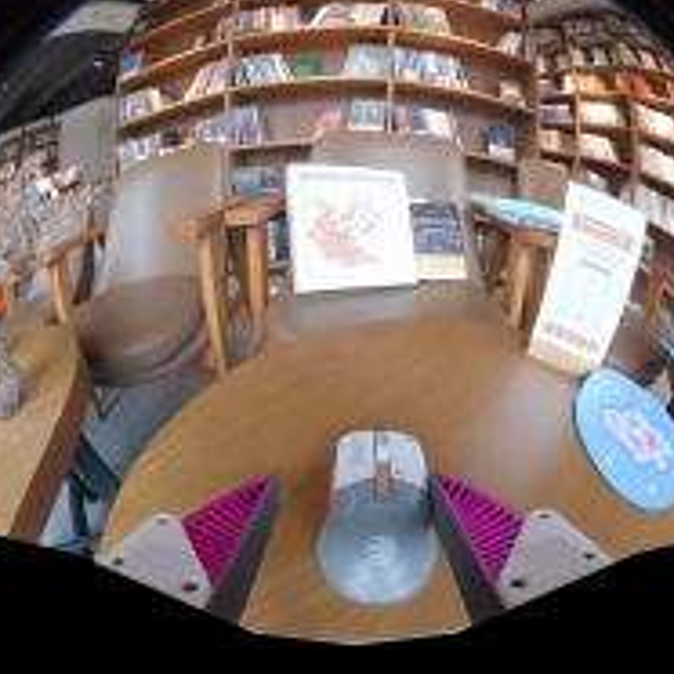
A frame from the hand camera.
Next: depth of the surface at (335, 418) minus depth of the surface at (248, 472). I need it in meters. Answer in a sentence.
Depth difference is 0.048 m.
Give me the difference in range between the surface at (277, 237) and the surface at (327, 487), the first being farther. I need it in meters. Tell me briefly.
Estimated 1.514 m.
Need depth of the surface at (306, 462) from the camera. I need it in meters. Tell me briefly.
Around 0.223 m.
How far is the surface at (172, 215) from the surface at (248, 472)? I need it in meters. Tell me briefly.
0.882 m
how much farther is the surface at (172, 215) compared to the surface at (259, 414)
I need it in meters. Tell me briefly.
by 0.554 m
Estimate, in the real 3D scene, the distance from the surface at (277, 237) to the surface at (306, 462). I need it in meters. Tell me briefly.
1.664 m or so.
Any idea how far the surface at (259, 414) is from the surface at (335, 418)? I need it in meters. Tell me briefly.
Around 0.066 m.
